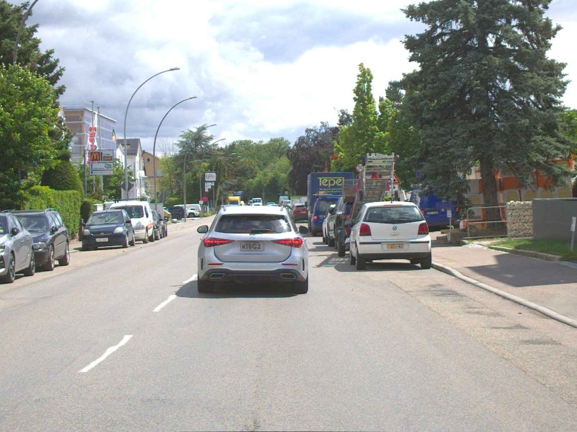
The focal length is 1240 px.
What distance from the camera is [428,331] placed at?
15035 mm

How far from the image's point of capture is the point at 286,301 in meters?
19.4

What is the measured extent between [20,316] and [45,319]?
2.99 ft

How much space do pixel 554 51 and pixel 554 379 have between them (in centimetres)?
3322

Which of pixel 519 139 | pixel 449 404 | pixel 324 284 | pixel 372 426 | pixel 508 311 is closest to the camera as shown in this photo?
pixel 372 426

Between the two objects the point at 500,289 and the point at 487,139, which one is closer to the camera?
the point at 500,289

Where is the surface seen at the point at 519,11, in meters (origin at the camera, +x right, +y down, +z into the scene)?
(7.65, -6.76, 41.09)

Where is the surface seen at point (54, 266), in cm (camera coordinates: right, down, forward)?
(-549, 118, 2892)

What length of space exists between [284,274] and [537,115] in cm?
2364

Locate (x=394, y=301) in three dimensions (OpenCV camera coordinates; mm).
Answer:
(1619, 1304, 18930)

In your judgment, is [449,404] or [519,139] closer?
[449,404]

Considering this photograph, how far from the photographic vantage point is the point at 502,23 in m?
40.9

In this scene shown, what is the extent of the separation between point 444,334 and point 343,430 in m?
6.02

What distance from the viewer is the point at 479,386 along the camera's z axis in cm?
1033

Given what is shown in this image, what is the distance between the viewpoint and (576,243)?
30.4 meters

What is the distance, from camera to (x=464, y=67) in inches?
1646

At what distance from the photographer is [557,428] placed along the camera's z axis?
8.44 metres

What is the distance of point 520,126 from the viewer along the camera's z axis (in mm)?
39832

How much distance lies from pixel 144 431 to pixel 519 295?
12.1m

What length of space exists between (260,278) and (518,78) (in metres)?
23.5

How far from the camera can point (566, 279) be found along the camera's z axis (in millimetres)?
22197

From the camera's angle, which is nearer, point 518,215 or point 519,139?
point 519,139

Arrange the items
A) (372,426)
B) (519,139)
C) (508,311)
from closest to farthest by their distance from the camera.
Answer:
(372,426), (508,311), (519,139)
